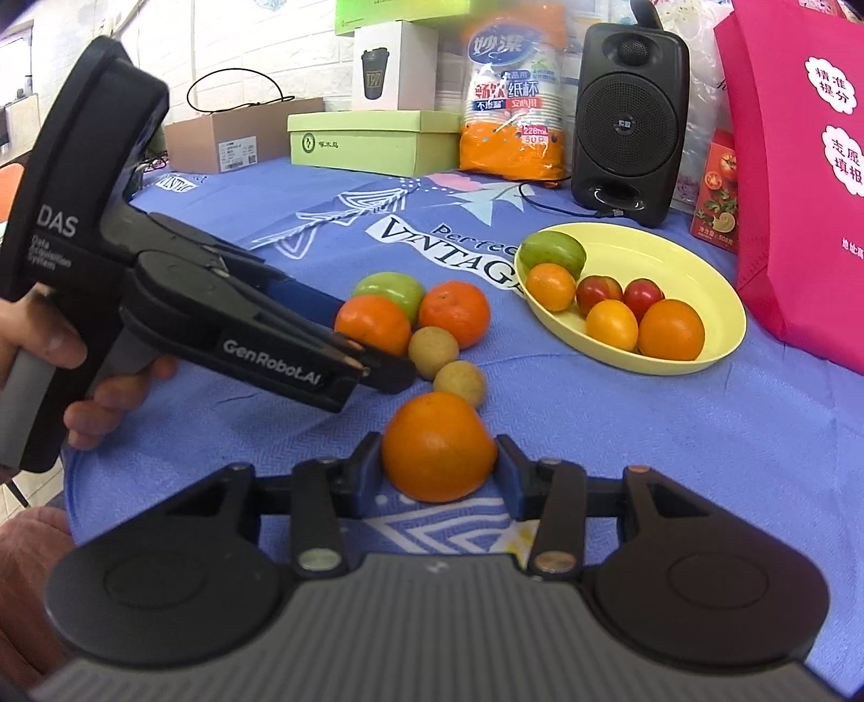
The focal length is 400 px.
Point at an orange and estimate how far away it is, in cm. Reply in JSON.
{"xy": [439, 452], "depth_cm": 11.6}
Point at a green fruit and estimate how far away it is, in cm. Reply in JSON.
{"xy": [406, 291], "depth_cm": 23.1}
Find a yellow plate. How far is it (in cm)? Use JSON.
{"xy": [628, 254], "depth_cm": 32.3}
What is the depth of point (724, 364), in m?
0.213
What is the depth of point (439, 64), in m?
0.533
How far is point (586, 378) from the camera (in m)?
0.207
